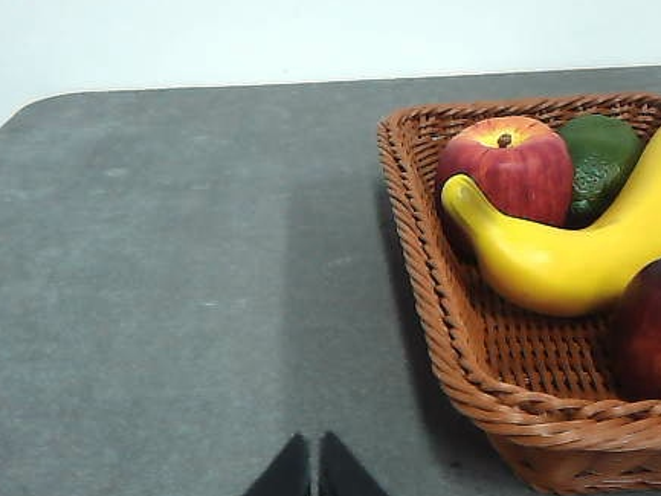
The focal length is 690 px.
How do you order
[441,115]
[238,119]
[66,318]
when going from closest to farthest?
[66,318] < [441,115] < [238,119]

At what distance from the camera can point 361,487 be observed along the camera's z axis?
9.8 cm

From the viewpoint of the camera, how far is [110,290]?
379mm

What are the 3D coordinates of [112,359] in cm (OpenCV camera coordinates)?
(-10.4, 5.3, 32.6)

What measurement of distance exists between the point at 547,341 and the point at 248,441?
14.2 cm

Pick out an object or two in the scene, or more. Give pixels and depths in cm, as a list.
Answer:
- banana (594, 234): 31.6 cm
- green fruit (602, 156): 38.1 cm
- basket (487, 380): 21.7 cm
- red apple (506, 167): 33.7 cm

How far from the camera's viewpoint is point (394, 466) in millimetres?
265

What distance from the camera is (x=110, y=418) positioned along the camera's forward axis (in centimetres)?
29.2

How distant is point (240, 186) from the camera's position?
49.3cm

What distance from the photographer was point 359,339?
0.336 m

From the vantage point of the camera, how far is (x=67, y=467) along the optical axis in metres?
0.268

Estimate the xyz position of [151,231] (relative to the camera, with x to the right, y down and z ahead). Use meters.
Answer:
(-0.113, -0.011, 0.438)

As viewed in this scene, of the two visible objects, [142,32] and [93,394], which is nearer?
[93,394]

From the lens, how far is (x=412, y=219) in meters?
0.316

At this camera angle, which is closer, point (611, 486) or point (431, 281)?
point (611, 486)

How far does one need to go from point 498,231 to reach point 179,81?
0.480 metres

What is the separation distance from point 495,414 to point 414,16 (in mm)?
545

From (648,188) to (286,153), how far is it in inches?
11.10
